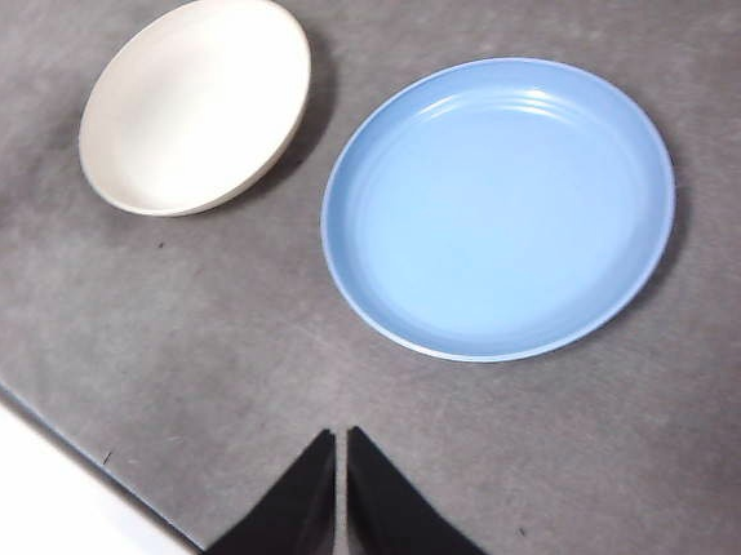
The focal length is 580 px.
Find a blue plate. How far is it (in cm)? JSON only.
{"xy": [498, 208], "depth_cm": 36.3}
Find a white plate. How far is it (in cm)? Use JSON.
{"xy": [196, 106], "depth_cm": 47.2}
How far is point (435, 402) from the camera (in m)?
0.337
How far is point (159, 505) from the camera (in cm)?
37.0
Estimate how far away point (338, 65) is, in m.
0.445
